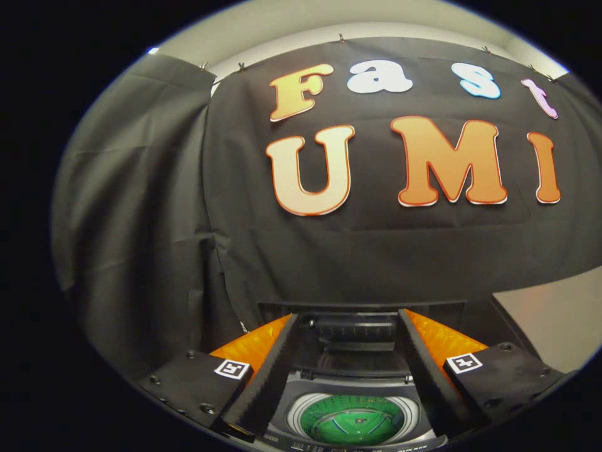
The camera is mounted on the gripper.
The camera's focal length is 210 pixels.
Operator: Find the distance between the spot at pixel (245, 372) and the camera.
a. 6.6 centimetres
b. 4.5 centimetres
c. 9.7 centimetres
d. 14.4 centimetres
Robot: a
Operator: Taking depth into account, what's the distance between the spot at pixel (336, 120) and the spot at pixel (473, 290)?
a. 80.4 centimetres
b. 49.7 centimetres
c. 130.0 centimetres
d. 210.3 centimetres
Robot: a
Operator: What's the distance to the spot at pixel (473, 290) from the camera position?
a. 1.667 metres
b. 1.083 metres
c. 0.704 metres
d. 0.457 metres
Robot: d
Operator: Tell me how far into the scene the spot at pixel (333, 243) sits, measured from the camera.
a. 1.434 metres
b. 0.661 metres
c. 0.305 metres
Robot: b
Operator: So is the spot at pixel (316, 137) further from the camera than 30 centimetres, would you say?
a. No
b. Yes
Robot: b
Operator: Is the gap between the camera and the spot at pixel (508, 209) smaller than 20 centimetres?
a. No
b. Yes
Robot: a
